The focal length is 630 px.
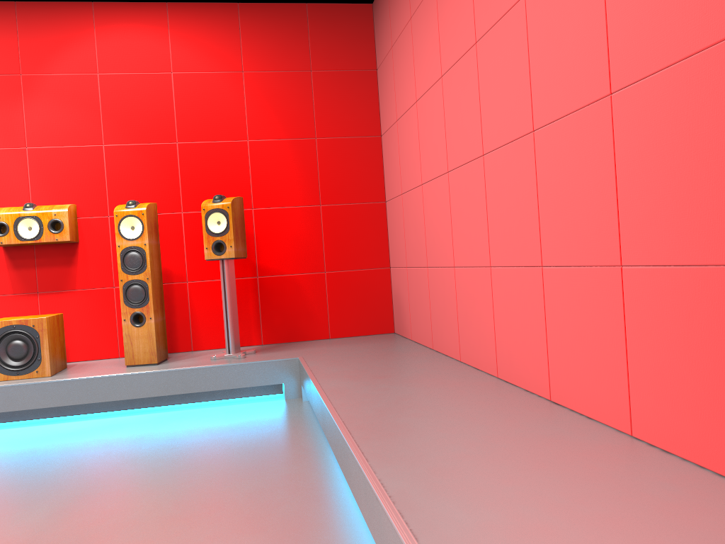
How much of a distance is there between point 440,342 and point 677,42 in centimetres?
235

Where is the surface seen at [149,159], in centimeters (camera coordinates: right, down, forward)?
(-151, -80, 446)

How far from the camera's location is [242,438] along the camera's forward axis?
303cm

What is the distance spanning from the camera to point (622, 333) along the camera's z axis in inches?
72.7

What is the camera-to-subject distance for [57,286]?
435 centimetres

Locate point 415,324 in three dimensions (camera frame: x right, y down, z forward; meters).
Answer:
(0.35, 0.35, 4.16)

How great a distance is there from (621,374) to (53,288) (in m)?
3.82

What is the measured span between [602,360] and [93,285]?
11.8 ft

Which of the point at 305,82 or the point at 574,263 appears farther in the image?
the point at 305,82

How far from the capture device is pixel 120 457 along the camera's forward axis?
2854 millimetres

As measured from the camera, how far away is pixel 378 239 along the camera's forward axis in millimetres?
4758

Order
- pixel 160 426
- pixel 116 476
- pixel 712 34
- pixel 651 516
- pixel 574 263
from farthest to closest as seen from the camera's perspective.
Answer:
pixel 160 426
pixel 116 476
pixel 574 263
pixel 712 34
pixel 651 516

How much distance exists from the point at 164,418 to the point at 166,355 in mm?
641

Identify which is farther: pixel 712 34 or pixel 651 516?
pixel 712 34

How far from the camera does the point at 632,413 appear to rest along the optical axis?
1825mm

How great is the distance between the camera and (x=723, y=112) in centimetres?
141

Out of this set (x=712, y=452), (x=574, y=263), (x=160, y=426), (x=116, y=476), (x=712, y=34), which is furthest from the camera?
(x=160, y=426)

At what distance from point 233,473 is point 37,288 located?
259 cm

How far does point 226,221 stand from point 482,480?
2.82 m

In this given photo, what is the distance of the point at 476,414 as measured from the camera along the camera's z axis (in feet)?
7.29

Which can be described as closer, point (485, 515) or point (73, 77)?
point (485, 515)

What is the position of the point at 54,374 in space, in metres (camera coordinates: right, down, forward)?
(-1.88, 0.63, 3.84)

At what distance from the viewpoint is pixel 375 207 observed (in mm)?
4755
